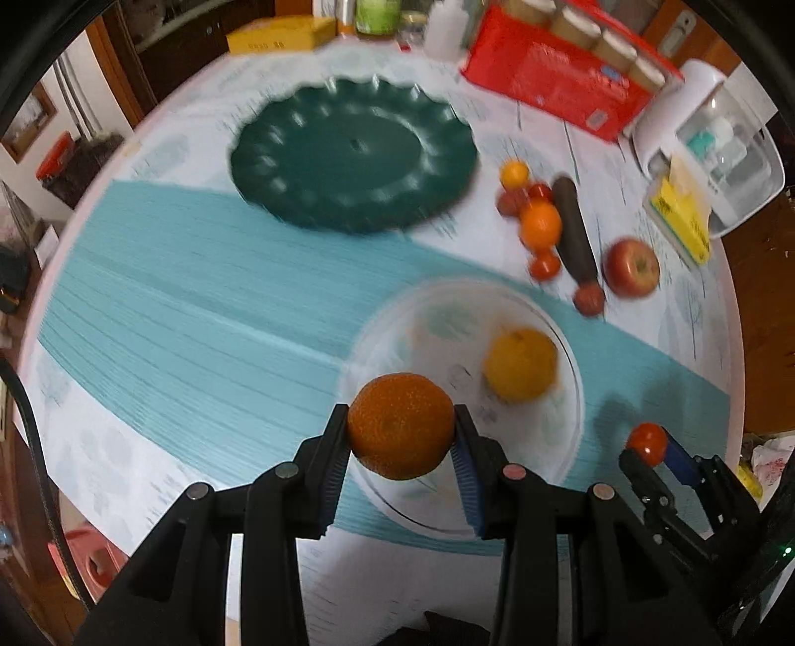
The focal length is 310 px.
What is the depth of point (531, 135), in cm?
31.5
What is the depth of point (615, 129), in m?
0.314
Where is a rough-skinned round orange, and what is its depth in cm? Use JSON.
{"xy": [400, 425], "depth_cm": 9.7}
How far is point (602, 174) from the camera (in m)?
0.320
